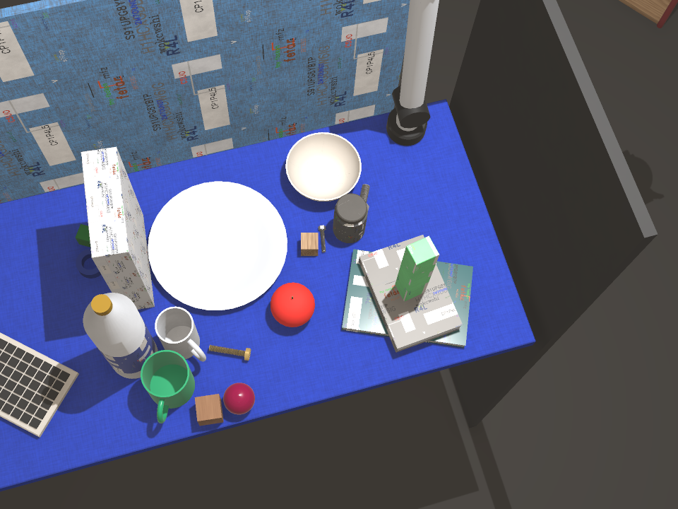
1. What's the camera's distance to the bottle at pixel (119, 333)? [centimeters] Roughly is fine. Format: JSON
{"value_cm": 149}
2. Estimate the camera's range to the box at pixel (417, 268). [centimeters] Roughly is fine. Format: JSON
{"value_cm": 157}
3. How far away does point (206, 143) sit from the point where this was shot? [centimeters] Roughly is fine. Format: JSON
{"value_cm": 237}
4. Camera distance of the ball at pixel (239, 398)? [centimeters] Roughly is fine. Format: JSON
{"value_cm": 165}
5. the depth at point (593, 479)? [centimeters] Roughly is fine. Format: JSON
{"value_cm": 254}
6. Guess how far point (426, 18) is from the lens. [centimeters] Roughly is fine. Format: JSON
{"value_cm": 152}
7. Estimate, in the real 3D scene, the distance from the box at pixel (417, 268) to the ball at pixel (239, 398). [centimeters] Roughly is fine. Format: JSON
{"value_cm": 39}
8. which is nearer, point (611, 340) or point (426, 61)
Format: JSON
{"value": "point (426, 61)"}
